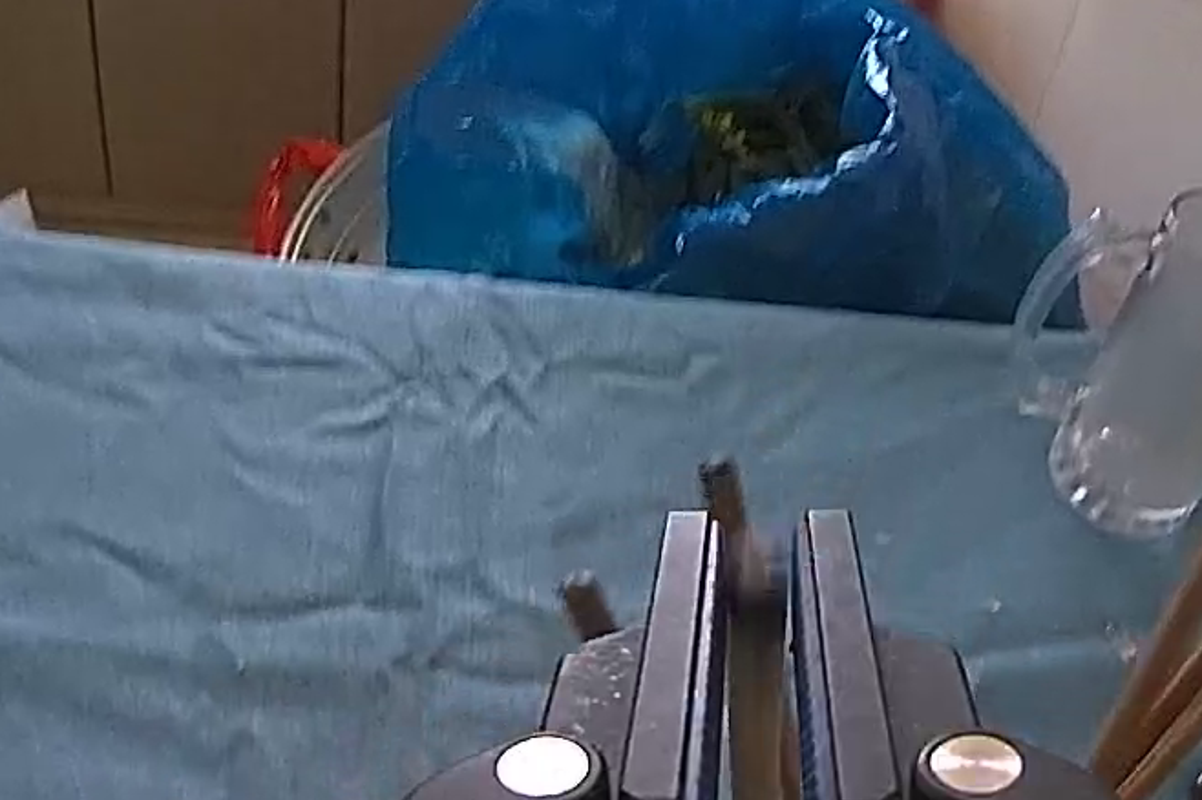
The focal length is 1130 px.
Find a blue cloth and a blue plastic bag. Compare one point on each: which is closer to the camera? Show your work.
Blue cloth: at (106, 545), depth: about 37.0 cm
Blue plastic bag: at (532, 157), depth: about 73.9 cm
Depths: 37.0 < 73.9
Closer: blue cloth
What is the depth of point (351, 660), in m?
0.366
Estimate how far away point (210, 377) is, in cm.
45.1
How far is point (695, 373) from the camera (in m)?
0.532
